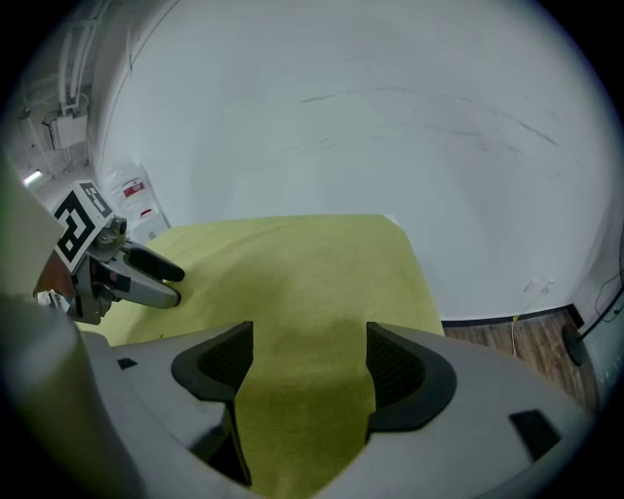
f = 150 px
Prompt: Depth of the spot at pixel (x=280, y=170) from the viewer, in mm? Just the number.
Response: 461

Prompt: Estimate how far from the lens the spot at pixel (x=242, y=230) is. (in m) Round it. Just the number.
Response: 0.32

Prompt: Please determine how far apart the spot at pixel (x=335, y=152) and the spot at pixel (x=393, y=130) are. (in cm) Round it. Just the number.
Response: 18

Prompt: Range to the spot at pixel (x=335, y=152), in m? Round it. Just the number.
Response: 0.39

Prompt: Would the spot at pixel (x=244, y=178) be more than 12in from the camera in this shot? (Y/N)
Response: Y

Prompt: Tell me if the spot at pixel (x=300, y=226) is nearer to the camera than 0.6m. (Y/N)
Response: Y

